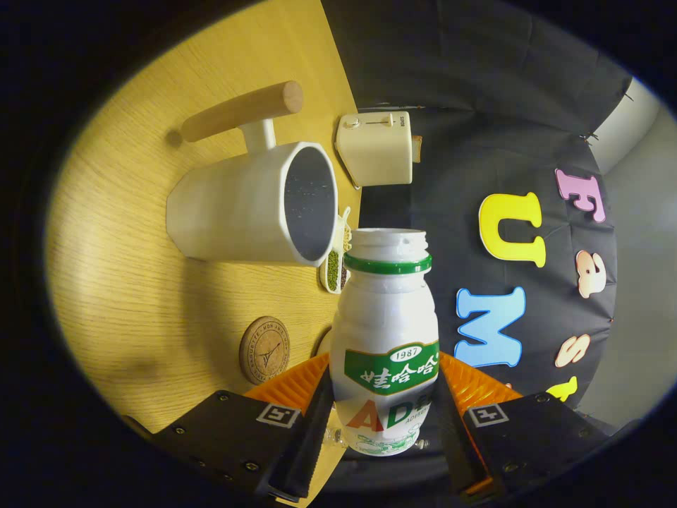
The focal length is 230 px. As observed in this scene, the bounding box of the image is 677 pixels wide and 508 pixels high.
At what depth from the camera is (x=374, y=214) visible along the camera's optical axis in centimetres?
80.5

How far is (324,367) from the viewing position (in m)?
0.119

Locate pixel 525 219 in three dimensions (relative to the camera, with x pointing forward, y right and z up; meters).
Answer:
(0.670, 0.709, 0.169)

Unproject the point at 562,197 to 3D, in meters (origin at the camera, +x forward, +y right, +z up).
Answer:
(0.633, 0.964, 0.314)

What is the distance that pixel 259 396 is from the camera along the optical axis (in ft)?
0.275

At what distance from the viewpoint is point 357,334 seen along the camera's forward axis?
0.300 ft

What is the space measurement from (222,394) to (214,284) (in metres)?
0.124

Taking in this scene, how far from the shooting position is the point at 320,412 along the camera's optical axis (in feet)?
0.274

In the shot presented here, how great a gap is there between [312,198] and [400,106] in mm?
1064

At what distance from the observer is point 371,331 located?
89 millimetres

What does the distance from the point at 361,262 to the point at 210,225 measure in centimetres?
8.9

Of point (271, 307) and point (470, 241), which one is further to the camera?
point (470, 241)

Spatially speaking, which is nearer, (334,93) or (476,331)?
(334,93)

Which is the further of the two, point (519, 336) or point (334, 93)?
point (519, 336)

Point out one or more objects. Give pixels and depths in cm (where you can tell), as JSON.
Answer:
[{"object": "cream toaster", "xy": [375, 148], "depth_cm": 43.6}, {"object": "wooden handle", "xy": [243, 109]}, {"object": "white plastic drink bottle", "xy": [384, 331], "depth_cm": 8.7}, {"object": "wooden table", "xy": [141, 296]}, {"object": "round cork coaster", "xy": [264, 350], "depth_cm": 22.2}, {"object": "white faceted cup", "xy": [247, 204], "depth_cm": 10.3}]

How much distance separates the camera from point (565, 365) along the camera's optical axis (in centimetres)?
50.4

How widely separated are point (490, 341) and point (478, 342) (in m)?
0.047

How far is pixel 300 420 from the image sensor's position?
0.214 feet
